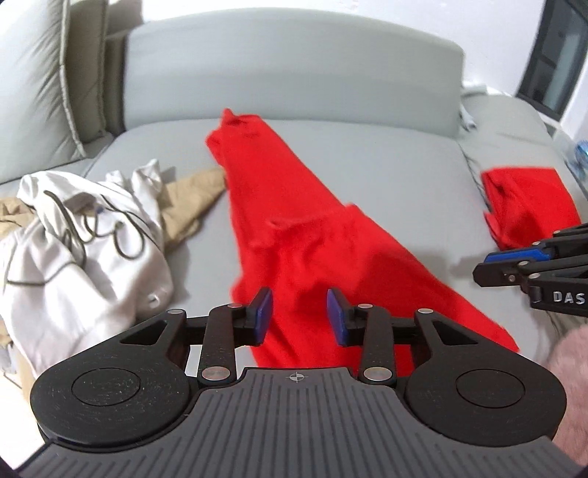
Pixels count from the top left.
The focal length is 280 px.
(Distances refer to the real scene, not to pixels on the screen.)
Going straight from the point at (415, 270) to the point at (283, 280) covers 14.1 cm.
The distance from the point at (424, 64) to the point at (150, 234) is 66.1 cm.
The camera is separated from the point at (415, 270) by 27.5 cm.
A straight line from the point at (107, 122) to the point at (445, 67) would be 87.5 cm long.
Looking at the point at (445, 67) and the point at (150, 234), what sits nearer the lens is the point at (150, 234).
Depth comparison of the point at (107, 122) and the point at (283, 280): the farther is the point at (107, 122).
